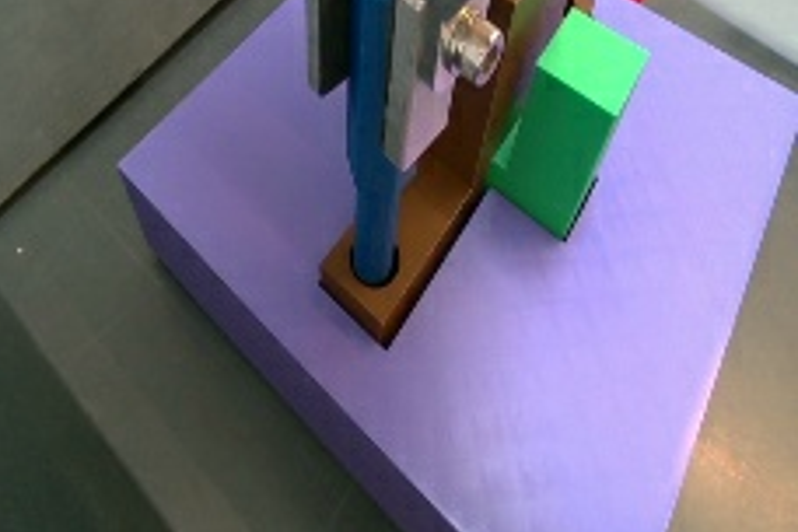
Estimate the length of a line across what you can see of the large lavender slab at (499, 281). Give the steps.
Real size ≈ 23.9 cm
Edges: (329, 446), (730, 60)
Size in the image = √((730 − 329)² + (446 − 60)²) = 557 px
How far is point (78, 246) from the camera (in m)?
0.287
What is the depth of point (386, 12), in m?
0.129
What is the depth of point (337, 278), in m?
0.206
